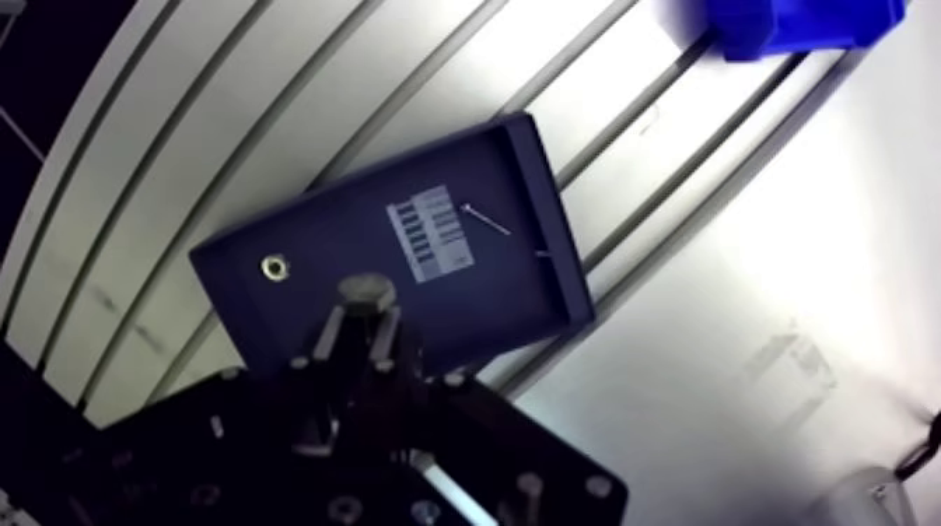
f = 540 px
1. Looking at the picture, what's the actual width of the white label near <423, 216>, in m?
0.036 m
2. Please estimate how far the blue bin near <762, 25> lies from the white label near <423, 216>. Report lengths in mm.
214 mm
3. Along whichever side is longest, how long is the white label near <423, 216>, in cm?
5.0 cm
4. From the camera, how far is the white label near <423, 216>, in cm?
30.5 cm
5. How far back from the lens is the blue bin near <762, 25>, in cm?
21.6 cm
